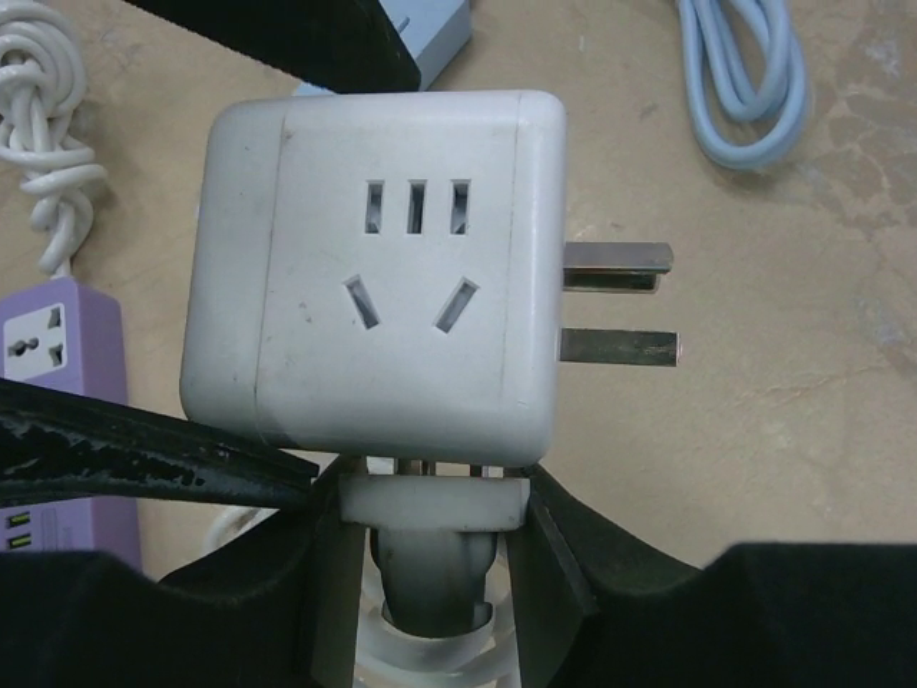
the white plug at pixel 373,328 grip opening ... 54 mm
